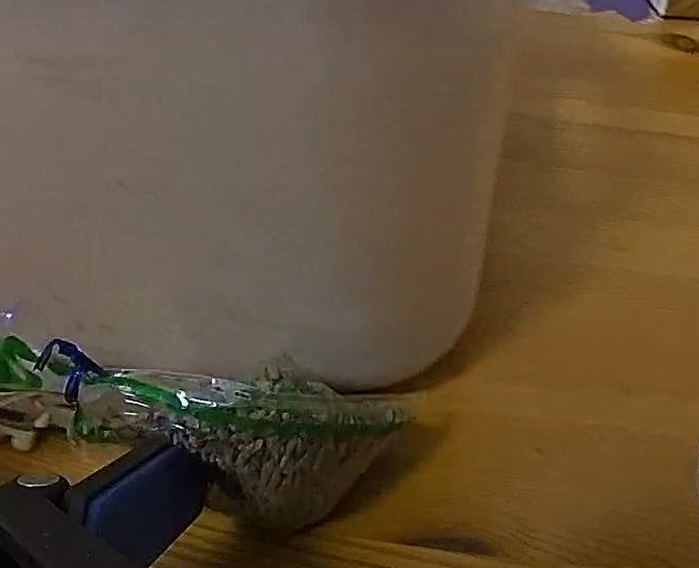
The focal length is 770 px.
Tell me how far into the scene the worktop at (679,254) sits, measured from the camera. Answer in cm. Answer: 22.8 cm
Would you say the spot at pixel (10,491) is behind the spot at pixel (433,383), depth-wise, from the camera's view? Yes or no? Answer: no
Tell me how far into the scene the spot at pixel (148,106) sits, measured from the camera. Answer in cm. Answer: 12.3 cm
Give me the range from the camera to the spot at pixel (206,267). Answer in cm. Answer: 15.3 cm
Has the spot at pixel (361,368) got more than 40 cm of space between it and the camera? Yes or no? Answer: no
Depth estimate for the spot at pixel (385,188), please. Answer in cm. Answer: 13.7 cm
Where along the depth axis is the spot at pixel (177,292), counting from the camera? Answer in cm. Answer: 16.0 cm
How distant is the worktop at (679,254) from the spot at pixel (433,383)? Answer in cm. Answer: 9.4 cm
